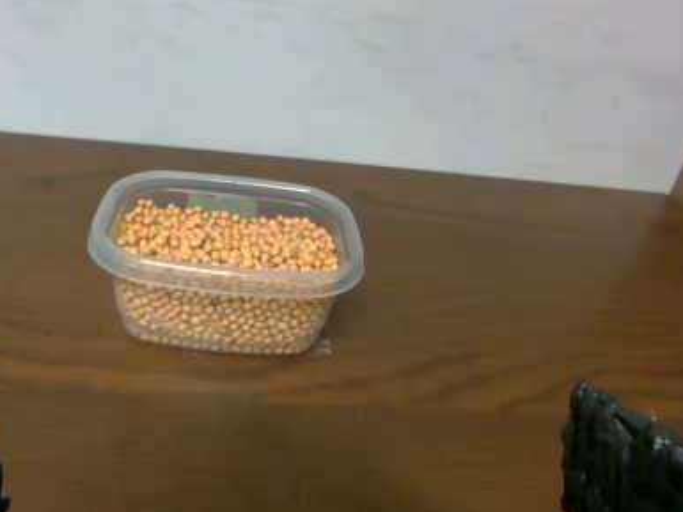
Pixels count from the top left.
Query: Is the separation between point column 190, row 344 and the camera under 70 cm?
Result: Yes.
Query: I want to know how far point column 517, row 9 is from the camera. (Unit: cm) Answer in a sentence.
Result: Point column 517, row 9 is at a depth of 57.4 cm.
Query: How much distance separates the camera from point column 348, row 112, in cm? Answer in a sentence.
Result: Point column 348, row 112 sits 59.7 cm from the camera.
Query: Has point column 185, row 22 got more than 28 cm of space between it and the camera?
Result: Yes.
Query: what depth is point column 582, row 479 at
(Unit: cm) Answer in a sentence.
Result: The camera sees point column 582, row 479 at a depth of 9.4 cm.
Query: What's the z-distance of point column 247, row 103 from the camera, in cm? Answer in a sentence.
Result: Point column 247, row 103 appears at a camera distance of 57.3 cm.
